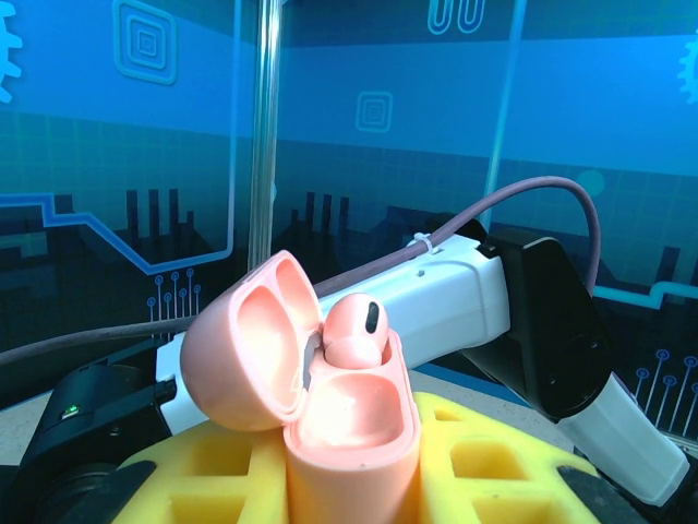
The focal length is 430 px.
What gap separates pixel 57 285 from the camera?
64.1cm

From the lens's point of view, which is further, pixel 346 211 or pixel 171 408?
pixel 346 211

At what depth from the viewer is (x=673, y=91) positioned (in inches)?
24.02

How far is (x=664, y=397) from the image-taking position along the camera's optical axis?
0.67 meters

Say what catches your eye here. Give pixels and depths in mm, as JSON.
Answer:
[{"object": "salmon case", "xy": [360, 420], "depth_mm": 68}]

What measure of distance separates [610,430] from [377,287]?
9.08 inches

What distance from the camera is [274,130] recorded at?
944 mm

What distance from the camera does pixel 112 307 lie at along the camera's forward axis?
731mm

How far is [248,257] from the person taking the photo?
1011 millimetres

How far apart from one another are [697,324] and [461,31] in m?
0.61

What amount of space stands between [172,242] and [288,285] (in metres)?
0.79

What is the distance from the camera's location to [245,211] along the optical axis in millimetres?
973

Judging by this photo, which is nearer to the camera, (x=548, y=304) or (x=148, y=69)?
(x=548, y=304)

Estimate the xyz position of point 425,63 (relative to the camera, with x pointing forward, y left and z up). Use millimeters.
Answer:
(770, -140, 360)

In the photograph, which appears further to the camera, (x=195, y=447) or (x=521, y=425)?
(x=521, y=425)

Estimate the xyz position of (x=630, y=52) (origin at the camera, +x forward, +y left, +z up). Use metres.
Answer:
(0.626, -0.420, 0.310)

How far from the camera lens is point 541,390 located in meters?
0.24

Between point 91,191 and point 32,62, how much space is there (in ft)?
0.61
